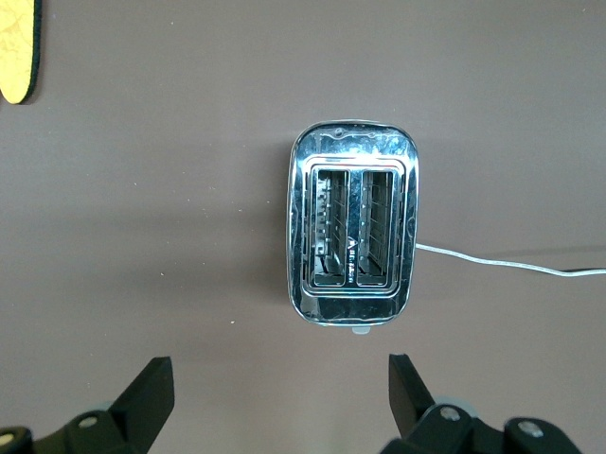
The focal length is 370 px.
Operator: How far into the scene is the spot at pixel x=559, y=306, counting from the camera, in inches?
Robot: approx. 25.5 inches
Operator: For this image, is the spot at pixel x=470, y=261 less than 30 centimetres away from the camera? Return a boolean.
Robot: false
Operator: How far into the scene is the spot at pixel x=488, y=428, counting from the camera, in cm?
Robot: approx. 10.6 centimetres
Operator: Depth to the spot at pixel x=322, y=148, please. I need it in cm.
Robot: approx. 41.8 centimetres
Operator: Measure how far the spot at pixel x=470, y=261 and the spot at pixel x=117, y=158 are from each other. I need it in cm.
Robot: approx. 61.4 centimetres
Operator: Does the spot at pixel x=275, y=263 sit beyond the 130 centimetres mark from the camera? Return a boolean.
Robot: false
